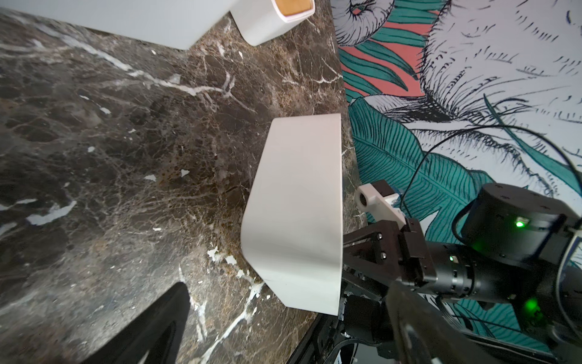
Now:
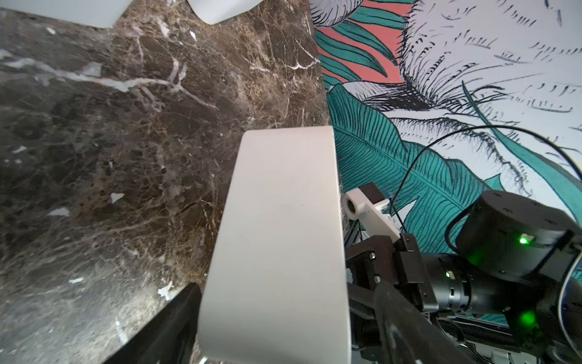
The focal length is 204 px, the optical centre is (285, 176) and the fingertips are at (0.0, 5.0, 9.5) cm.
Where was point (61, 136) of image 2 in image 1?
[154, 124]
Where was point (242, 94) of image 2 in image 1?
[275, 102]
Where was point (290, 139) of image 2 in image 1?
[306, 124]
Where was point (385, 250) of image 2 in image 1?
[391, 232]
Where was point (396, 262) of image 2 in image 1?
[400, 241]
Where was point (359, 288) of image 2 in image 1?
[366, 261]
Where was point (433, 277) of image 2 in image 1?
[437, 261]
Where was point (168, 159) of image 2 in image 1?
[219, 149]
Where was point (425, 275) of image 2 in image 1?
[427, 252]
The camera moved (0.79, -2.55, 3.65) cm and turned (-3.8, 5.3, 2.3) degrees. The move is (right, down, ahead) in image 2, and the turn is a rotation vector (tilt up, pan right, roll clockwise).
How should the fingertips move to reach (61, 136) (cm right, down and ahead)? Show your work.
Same point in image 1: (154, 124)
Lens distortion: small
Corrected for the turn = (154, 124) rotated by (3.8, -5.3, -2.3) degrees = (120, 111)
Parallax in x = 120 − 61 = 59 px
Pixels from centre = 120 − 285 = -165 px
Depth = (focal length × move right − pixels from centre × move ahead) / parallax = (204 × 0.79 − (-165) × 3.65) / 59 = (161.16 − (-602.25)) / 59 = 763.41 / 59 = 12.9 cm
Right of the camera ≈ -14.2 cm
Down from the camera ≈ -2.3 cm
Offset = (right, down, depth) − fingertips = (-14.2, -2.3, 12.9) − (0.0, 5.0, 9.5) = (-14.2, -7.3, 3.4) cm
Between the fingers? no
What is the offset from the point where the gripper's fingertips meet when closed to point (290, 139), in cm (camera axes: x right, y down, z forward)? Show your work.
Same point in image 1: (306, 124)
Lens distortion: small, but non-square pixels can throw off triangulation
Depth ≈ 11.6 cm
Right of the camera = (x − centre x) × depth / focal length = (290 − 285) × 11.6 / 204 = 0.3 cm
Down from the camera = (y − centre y) × depth / focal length = (139 − 176) × 11.6 / 204 = -2.1 cm
Offset = (right, down, depth) − fingertips = (0.3, -2.1, 11.6) − (0.0, 5.0, 9.5) = (0.3, -7.1, 2.1) cm
Between the fingers? no
